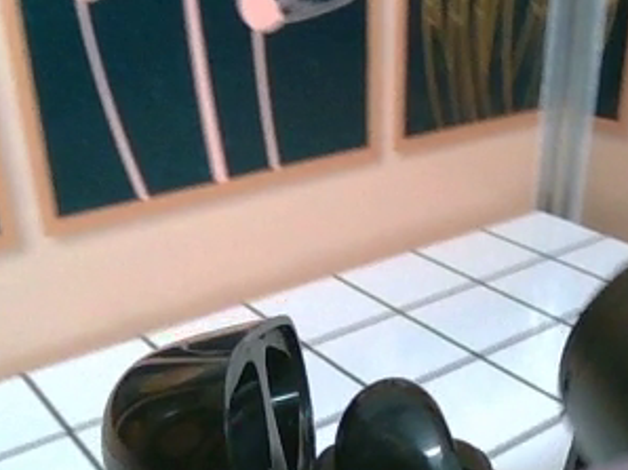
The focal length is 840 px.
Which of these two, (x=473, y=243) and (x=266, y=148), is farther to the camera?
(x=473, y=243)

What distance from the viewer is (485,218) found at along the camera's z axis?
0.95 meters

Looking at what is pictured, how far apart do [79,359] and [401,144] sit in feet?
1.22

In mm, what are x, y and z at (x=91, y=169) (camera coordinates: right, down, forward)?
(-169, -48, 661)

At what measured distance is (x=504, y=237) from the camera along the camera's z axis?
0.90 metres

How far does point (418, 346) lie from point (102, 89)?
1.032 feet

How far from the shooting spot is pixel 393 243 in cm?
87.2

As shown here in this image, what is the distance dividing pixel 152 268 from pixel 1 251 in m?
0.12

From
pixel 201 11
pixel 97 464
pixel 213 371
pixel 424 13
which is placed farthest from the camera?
pixel 424 13

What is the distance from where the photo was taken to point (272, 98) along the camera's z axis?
2.421 feet

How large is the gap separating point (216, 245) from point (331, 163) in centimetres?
13.8

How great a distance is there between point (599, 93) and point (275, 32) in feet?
1.34

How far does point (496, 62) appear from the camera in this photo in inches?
35.02

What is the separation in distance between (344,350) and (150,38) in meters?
0.28

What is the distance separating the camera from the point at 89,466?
1.785 ft

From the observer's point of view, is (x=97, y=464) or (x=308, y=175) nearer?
(x=97, y=464)

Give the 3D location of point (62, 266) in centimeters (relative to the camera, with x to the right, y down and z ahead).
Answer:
(-19.5, 2.6, 66.5)

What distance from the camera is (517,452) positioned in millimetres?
540

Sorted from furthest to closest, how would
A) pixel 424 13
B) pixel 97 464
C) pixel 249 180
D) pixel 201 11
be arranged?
1. pixel 424 13
2. pixel 249 180
3. pixel 201 11
4. pixel 97 464

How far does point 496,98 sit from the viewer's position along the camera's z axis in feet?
2.96

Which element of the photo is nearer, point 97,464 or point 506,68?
point 97,464

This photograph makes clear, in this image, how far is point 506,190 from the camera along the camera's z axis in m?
0.96

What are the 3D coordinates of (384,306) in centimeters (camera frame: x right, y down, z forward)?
(6.4, 6.5, 74.7)
